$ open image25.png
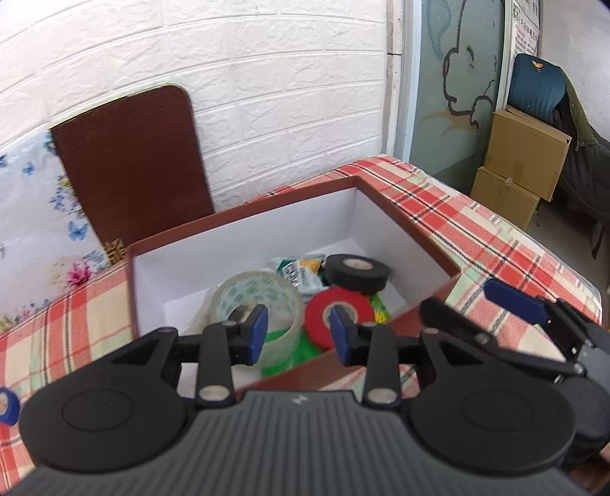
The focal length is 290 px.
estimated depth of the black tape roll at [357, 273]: 29.2 cm
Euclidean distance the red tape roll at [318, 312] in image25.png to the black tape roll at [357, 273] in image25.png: 5.8 cm
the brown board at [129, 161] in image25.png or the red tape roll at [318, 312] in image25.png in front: the red tape roll
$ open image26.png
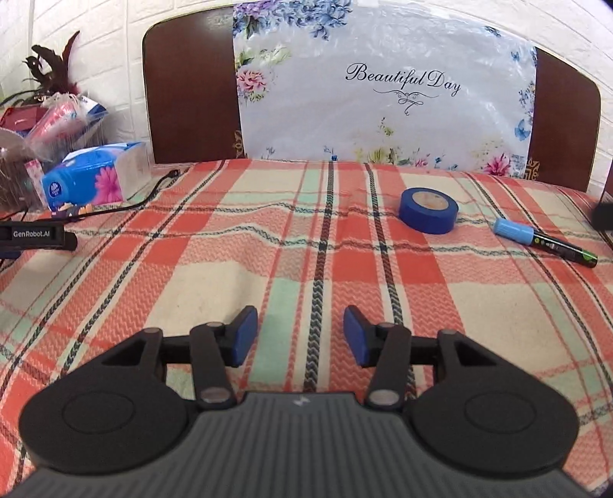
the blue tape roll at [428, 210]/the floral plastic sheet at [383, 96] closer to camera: the blue tape roll
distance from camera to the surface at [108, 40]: 31.9 cm
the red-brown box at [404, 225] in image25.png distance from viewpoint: 28.1 cm
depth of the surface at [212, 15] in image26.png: 29.5 cm
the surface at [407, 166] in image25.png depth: 56.3 cm
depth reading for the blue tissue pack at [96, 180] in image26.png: 26.2 cm
